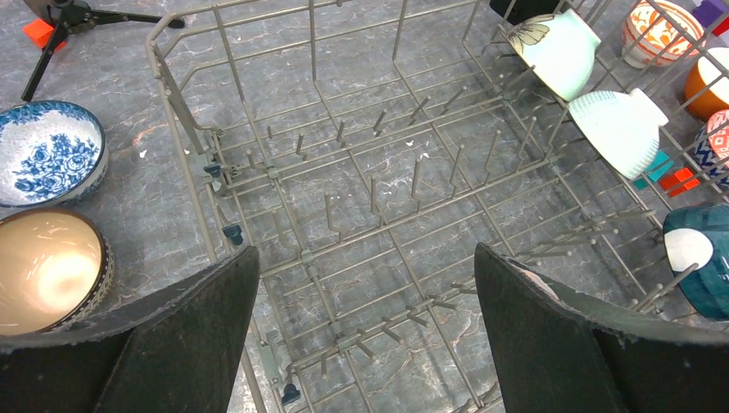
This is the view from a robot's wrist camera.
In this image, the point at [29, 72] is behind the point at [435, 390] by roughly 8.6 cm.
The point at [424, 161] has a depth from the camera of 46.2 cm.
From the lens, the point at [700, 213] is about 34.6 cm away.
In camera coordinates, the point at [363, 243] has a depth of 41.1 cm.
